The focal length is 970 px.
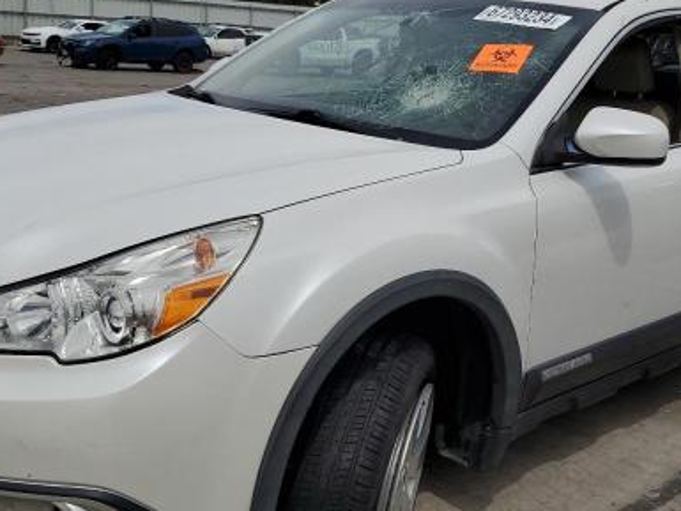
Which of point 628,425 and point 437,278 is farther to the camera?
point 628,425

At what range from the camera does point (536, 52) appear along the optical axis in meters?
3.14

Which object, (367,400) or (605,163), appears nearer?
(367,400)

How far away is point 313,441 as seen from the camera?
2.38 meters

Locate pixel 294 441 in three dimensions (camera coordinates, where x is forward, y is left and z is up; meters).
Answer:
(2.28, 0.11, -0.44)

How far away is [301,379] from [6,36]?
44.2 meters

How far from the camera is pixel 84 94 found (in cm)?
1877

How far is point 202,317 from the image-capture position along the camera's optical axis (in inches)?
82.9

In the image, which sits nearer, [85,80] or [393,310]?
[393,310]

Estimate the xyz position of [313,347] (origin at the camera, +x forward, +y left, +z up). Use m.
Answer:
(2.24, 0.06, -0.21)

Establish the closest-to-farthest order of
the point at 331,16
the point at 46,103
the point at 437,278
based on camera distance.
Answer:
1. the point at 437,278
2. the point at 331,16
3. the point at 46,103

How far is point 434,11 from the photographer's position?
357 cm

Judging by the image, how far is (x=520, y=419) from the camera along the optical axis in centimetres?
297

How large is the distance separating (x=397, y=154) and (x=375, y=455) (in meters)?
0.83

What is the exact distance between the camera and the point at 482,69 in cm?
314

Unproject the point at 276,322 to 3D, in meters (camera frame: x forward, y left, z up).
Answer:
(2.18, 0.14, -0.15)

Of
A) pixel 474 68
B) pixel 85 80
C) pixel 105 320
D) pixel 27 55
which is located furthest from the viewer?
pixel 27 55

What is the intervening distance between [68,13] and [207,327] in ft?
148

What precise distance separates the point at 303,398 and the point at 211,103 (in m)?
1.57

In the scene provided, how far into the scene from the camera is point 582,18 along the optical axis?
10.6 feet

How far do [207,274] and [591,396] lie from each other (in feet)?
5.50

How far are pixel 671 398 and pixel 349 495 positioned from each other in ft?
8.08

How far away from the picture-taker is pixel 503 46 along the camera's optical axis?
10.5 feet
